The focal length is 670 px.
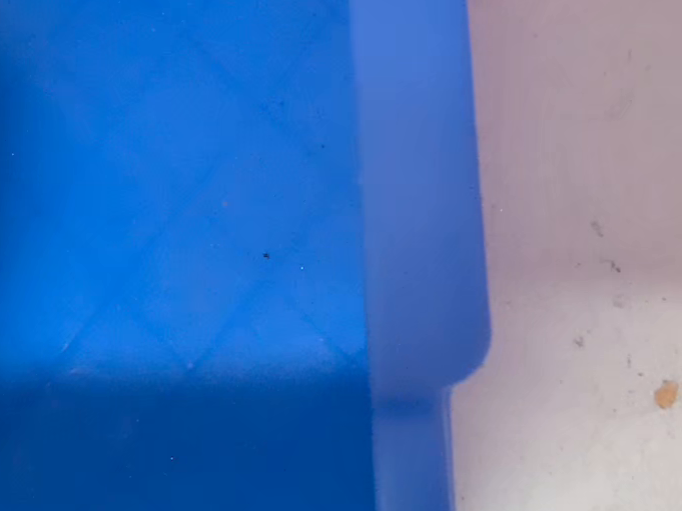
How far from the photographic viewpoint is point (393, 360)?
0.349 feet

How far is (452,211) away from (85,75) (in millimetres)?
162

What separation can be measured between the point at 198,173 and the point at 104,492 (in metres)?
0.097

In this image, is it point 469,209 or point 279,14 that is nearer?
point 469,209

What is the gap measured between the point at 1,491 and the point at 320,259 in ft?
0.407

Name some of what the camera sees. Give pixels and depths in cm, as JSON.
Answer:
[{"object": "small orange crumb", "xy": [667, 394], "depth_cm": 18.9}]

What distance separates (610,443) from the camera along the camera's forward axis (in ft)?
0.628

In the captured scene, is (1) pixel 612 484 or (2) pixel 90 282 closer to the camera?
(1) pixel 612 484

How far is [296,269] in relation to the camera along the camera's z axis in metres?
0.205

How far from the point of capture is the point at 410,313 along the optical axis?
0.106 metres

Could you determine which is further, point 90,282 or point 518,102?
point 90,282

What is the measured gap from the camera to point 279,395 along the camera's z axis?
20.5cm

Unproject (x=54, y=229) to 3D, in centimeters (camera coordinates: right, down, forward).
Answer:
(-9.3, -0.9, 22.1)

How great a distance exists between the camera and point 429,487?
10.6 cm

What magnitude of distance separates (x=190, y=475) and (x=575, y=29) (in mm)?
171

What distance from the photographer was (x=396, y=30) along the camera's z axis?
108 millimetres

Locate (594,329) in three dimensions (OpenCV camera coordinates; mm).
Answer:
(72, 19, 193)

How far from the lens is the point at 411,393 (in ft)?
0.348
